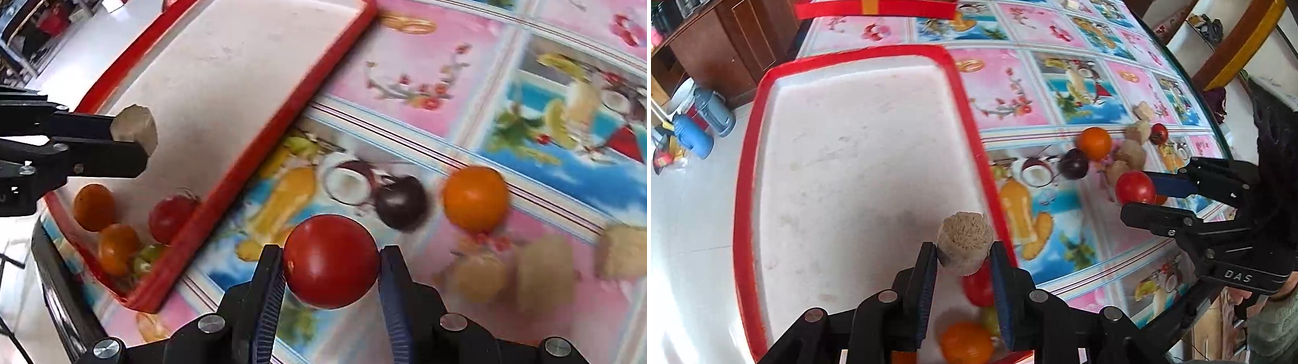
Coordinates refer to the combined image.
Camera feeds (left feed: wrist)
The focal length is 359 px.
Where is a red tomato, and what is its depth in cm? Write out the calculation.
Location: (331, 259)
Edges: (283, 261), (378, 261)
Span in the image = 378 − 283 = 95 px
Physical span ≈ 3.0 cm
Distance = focal length × physical span / span in the image = 359 × 3.0 / 95 = 11.3 cm
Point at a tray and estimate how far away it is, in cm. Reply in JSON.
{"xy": [237, 42], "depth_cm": 30.6}
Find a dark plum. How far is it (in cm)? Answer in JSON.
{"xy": [401, 208], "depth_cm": 17.4}
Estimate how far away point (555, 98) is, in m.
0.204
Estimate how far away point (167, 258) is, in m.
0.184
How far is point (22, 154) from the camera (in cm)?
10.6
